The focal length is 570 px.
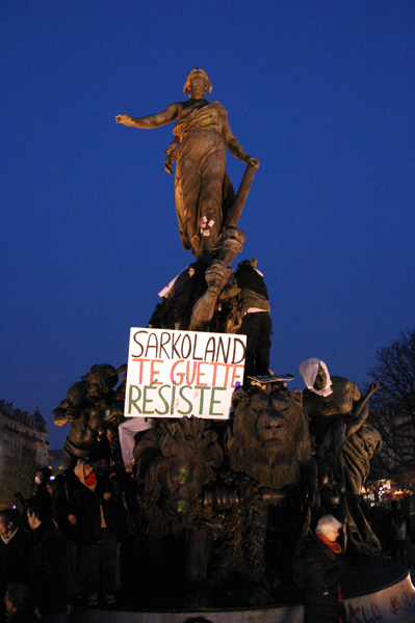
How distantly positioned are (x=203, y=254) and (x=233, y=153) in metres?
1.96

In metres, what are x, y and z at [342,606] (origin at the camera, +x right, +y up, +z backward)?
(0.74, -1.62, -3.10)

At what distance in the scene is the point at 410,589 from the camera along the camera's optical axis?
4453mm

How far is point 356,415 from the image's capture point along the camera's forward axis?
20.9ft

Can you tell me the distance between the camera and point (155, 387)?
510 cm

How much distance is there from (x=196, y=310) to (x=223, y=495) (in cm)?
219

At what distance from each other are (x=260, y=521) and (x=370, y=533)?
2204 mm

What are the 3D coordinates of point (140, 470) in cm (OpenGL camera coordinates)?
(-54, -129, -455)

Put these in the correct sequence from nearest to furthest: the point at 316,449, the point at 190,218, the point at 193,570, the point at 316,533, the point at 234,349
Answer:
the point at 316,533 → the point at 193,570 → the point at 234,349 → the point at 316,449 → the point at 190,218

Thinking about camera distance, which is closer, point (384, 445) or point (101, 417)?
point (101, 417)

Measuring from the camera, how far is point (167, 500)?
14.2 feet

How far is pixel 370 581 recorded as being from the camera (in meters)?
4.20

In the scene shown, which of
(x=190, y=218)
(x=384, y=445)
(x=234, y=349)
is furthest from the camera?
(x=384, y=445)

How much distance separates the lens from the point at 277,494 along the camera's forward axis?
4469 millimetres

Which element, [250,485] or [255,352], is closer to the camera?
[250,485]

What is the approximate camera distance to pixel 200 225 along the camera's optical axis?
7.46m

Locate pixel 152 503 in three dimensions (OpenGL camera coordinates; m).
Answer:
(-0.43, -1.49, -4.39)

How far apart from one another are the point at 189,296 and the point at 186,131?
8.70ft

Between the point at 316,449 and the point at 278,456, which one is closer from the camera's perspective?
the point at 278,456

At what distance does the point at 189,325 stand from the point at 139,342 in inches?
45.3

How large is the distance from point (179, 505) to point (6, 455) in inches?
1979

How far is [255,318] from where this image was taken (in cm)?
653

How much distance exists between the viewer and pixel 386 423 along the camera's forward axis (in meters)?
23.1
